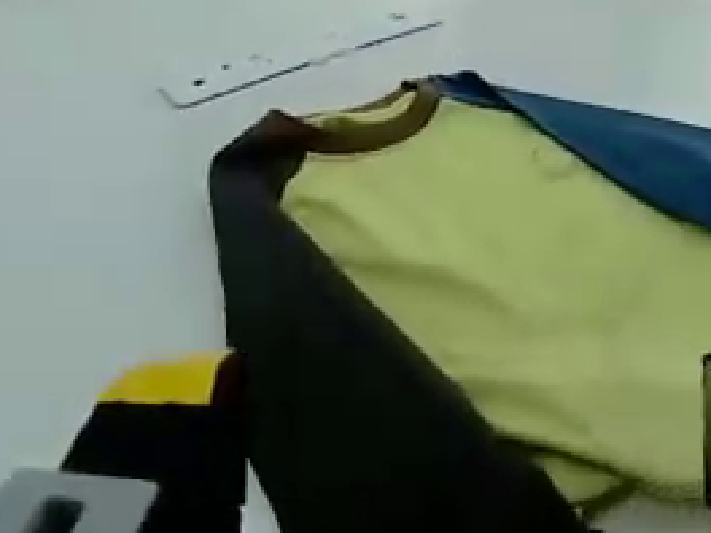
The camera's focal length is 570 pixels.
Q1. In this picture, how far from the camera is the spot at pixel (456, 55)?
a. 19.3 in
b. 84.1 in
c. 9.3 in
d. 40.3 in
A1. a. 19.3 in

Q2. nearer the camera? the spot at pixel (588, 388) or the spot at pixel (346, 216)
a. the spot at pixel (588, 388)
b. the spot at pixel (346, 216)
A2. a. the spot at pixel (588, 388)

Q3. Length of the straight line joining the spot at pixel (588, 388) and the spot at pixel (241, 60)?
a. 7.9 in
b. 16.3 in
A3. b. 16.3 in

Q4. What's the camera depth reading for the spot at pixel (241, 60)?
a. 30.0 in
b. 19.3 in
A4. b. 19.3 in

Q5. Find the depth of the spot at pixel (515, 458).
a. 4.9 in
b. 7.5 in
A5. b. 7.5 in

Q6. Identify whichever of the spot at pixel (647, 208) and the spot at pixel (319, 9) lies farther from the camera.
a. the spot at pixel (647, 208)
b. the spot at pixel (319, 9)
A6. b. the spot at pixel (319, 9)

